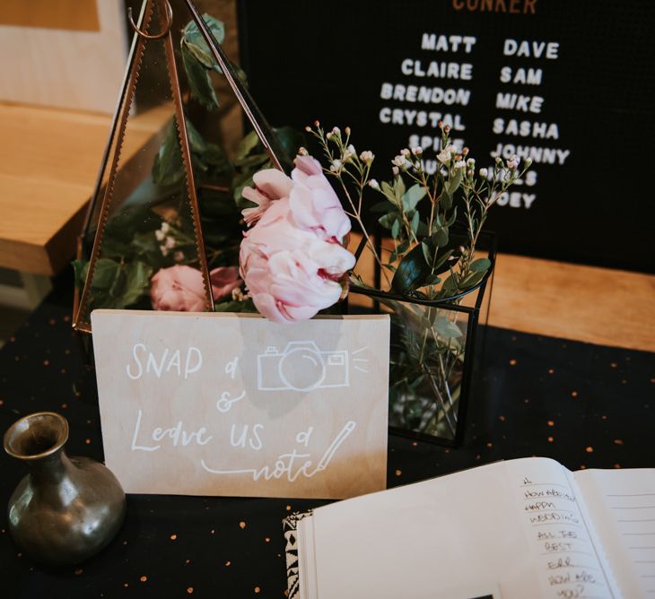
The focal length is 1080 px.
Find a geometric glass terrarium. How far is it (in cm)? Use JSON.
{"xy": [432, 353], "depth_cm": 84.1}
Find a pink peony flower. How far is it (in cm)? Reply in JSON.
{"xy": [297, 247], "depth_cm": 73.0}
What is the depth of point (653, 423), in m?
0.912
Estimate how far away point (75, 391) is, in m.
0.951
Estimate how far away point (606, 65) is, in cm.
95.6
